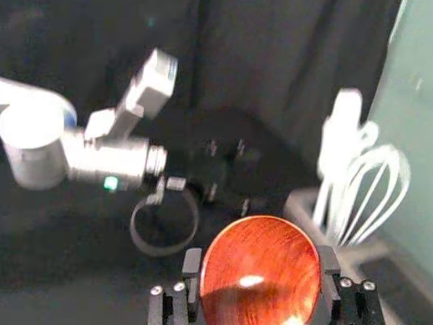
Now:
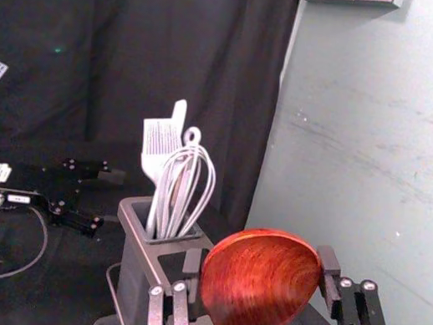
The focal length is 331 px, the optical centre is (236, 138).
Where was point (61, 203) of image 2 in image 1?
[214, 186]
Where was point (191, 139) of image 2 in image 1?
[362, 138]
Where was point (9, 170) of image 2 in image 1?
[165, 155]
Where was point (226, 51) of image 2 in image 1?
[332, 8]
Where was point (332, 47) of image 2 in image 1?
out of view
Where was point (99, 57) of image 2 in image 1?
[205, 25]
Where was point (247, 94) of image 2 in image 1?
[351, 55]
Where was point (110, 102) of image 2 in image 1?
[214, 70]
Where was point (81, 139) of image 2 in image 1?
[188, 107]
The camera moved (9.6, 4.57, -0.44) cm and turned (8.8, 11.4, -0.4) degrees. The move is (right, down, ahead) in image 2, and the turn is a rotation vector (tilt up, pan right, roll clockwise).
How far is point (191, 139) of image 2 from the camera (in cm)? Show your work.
In image 1: (362, 138)
Lens distortion: small
With the camera's turn undone = (362, 138) rotated by (-8.8, -11.4, 0.4) degrees = (292, 189)
Disparity in x = 292 - 191 = 101 px
Pixels from centre = 292 - 236 = 56 px
Depth = (focal length * move right - pixels from centre * move ahead) / disparity = (331 * 9.6 - 56 * (-0.44)) / 101 = (3177.6 - (-24.64)) / 101 = 3202.24 / 101 = 31.7 cm
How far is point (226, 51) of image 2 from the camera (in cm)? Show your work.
In image 1: (332, 8)
Lens distortion: small
With the camera's turn undone = (332, 8) rotated by (-8.8, -11.4, 0.4) degrees = (262, 68)
Disparity in x = 262 - 226 = 36 px
Pixels from centre = 262 - 236 = 26 px
Depth = (focal length * move right - pixels from centre * move ahead) / disparity = (331 * 9.6 - 26 * (-0.44)) / 36 = (3177.6 - (-11.44)) / 36 = 3189.04 / 36 = 88.6 cm
